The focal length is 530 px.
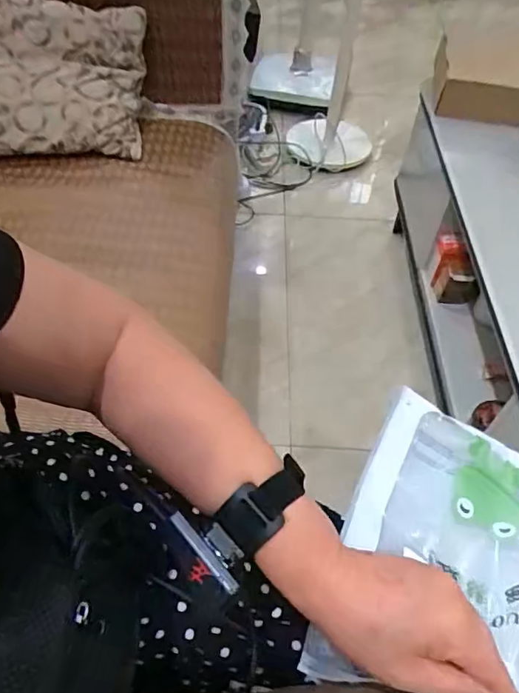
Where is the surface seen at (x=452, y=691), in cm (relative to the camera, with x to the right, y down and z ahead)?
(11.3, 20.2, 30.7)

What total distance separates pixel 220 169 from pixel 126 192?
184mm

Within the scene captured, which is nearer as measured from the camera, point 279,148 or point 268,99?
point 279,148

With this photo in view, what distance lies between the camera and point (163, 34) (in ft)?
3.454

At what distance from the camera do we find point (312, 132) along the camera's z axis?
5.915 ft

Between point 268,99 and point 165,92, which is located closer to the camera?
point 165,92

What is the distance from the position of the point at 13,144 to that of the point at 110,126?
0.189 metres

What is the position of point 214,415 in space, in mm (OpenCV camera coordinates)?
(-31, 47, 358)

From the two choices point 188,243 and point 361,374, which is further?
point 361,374

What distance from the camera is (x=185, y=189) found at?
1.009 metres

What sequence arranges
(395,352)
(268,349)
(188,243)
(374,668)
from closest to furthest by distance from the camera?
1. (374,668)
2. (188,243)
3. (268,349)
4. (395,352)

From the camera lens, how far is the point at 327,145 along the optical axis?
5.712 ft

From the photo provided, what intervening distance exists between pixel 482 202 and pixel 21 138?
0.983 metres

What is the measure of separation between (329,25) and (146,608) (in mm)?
2563

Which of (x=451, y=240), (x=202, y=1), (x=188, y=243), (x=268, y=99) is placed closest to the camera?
(x=188, y=243)

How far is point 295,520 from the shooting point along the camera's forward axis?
0.334m

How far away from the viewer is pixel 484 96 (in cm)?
119.8

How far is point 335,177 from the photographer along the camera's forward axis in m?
1.780

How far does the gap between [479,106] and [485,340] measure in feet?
1.713

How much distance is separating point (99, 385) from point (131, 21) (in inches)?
38.65

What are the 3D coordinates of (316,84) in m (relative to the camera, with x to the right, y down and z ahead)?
(0.217, -0.994, 2.064)

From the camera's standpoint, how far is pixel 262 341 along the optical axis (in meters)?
1.283

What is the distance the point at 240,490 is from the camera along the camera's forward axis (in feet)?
1.127
